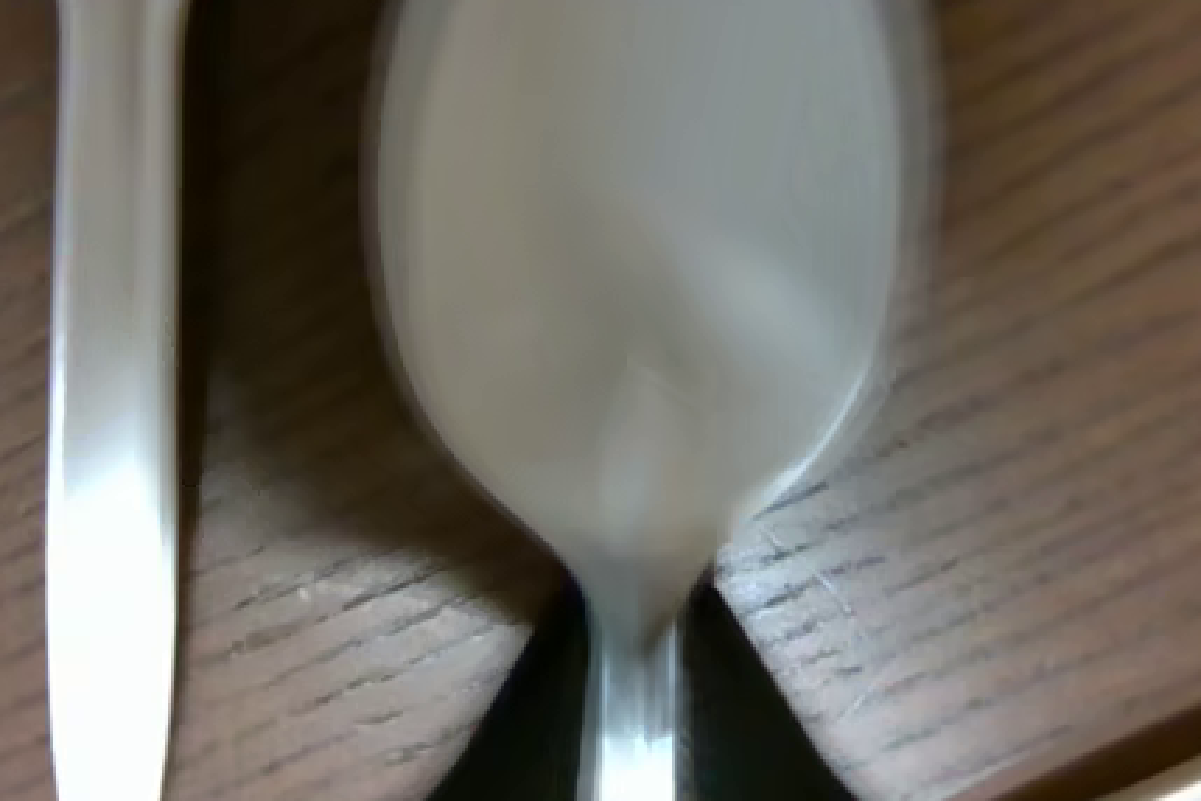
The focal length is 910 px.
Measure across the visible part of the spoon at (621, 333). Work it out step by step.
True size ≈ 4.4 cm
Opposite edges: (390, 333), (883, 333)
Size in pixels = 883 - 390 = 493 px
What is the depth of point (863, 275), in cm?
8.0
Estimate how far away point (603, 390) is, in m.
0.081
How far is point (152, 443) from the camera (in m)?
0.082
